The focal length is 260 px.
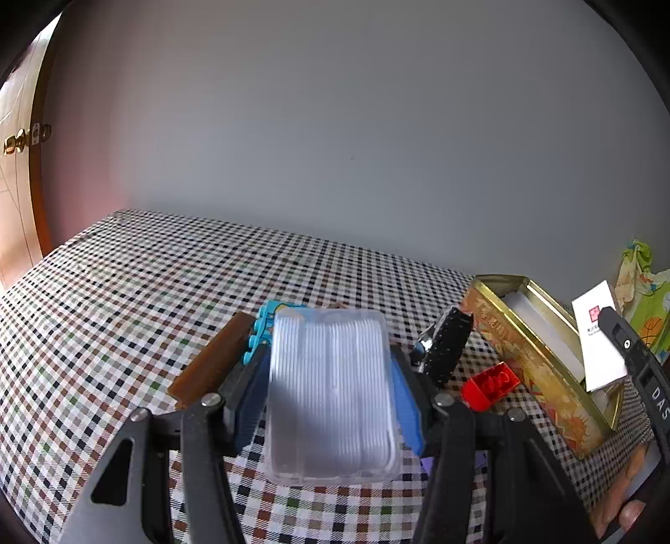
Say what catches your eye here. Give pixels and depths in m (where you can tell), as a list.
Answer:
- clear ribbed plastic case (331,398)
- checked table (126,293): 0.207 m
- open gold tin (540,360): 0.194 m

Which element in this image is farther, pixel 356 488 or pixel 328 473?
pixel 356 488

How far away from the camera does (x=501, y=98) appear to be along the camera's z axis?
266mm

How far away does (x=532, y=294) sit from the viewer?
0.351 meters

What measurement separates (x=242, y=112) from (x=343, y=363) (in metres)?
0.404

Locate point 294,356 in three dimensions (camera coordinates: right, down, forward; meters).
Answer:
(-0.014, 0.030, 0.103)

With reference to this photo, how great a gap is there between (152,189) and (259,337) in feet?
1.420

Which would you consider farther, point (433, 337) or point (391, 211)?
point (391, 211)

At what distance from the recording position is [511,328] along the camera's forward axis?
23.5 cm

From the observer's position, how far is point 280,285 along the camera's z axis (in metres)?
0.279

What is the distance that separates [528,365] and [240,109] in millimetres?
528

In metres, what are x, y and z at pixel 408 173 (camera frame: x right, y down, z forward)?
(0.126, -0.175, 0.361)

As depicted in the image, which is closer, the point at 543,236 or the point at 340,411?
the point at 340,411

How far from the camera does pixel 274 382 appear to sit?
0.096m

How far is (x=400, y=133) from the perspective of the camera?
329 millimetres

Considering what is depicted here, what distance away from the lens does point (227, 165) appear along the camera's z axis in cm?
37.1

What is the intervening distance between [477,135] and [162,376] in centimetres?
50.3

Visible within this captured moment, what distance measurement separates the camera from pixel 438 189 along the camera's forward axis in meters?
0.369
